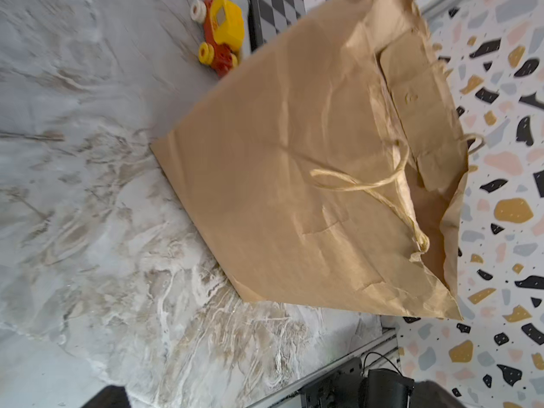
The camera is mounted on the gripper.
Input: quick check: the bag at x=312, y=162 left or right of the tool tip
Tell me briefly.
Output: Looks like right.
Input: Looking at the wrist camera feed, what's the up/down separation between the bag and the gripper's pointing line? Answer in a sentence.
Output: It's 30mm up.
Input: The bag is how far from the camera? Tell me briefly.
Output: Roughly 232mm from the viewpoint.
